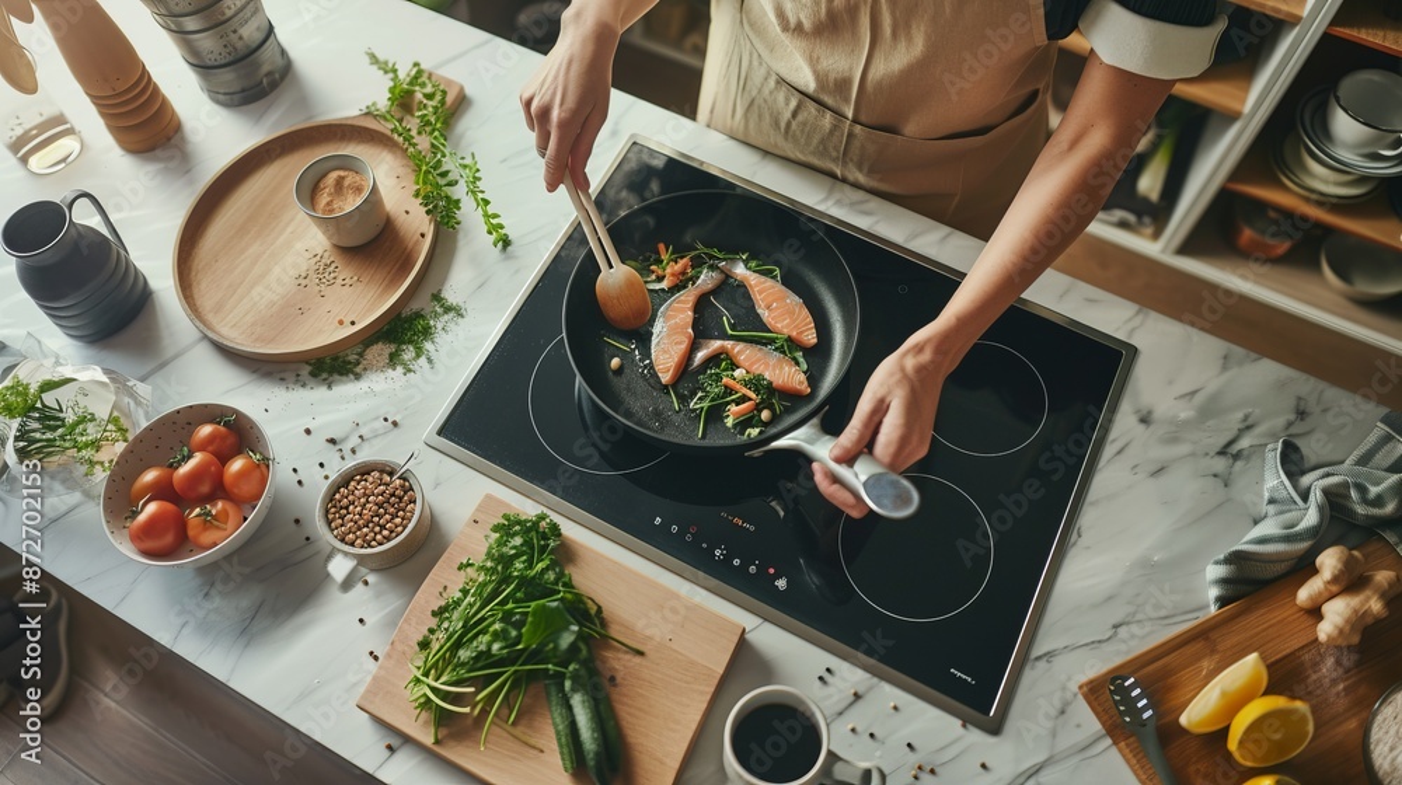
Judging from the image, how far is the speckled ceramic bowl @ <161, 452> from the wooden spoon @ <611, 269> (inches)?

17.7 in

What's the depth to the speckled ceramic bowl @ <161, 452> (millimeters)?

1063 mm

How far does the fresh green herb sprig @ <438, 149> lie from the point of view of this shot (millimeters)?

1223 mm

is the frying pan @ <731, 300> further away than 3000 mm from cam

No

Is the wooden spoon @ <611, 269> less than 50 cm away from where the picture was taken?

No

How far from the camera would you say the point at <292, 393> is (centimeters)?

114.6 cm

